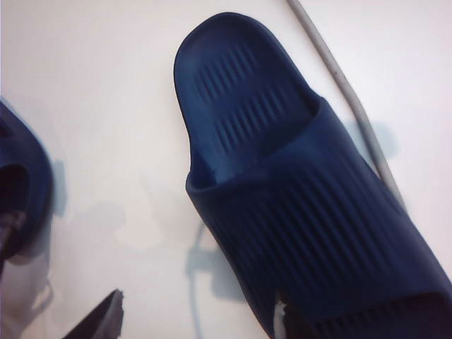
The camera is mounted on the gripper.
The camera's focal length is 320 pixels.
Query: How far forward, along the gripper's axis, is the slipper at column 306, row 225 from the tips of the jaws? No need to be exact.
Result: Around 6 cm.
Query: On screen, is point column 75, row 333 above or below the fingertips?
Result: Below.
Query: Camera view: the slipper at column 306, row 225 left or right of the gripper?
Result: Right.
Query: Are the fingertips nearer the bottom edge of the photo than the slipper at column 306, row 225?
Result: Yes.
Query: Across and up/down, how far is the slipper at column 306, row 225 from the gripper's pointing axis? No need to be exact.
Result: Right by 5 cm, down by 3 cm.
